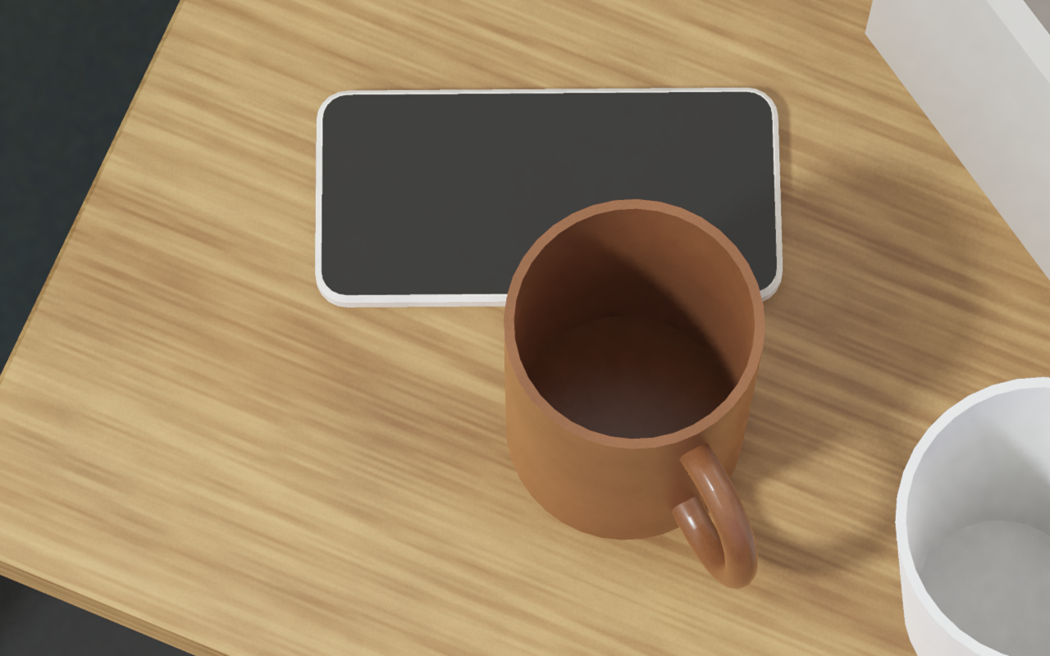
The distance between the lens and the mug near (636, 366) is one hundred nineteen centimetres.
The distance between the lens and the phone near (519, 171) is one hundred twenty centimetres.
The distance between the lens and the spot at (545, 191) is one hundred twenty centimetres.
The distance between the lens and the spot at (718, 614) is one hundred seventeen centimetres.
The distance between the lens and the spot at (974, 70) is one hundred fifteen centimetres.
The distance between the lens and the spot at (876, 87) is one hundred twenty-two centimetres.
